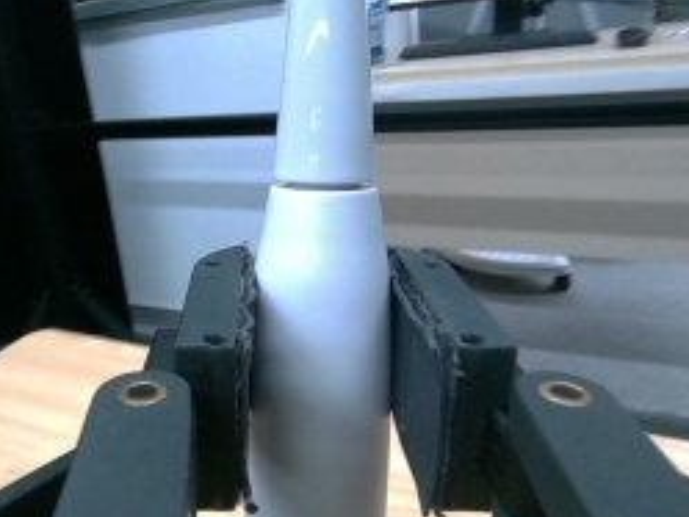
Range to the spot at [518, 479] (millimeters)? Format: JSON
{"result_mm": 73}
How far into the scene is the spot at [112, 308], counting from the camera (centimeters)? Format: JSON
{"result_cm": 166.5}
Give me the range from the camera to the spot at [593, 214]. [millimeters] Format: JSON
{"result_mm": 1290}
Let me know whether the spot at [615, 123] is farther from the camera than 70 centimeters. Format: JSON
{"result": true}
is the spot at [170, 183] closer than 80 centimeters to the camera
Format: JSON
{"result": false}
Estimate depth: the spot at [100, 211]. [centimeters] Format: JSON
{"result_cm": 152.4}
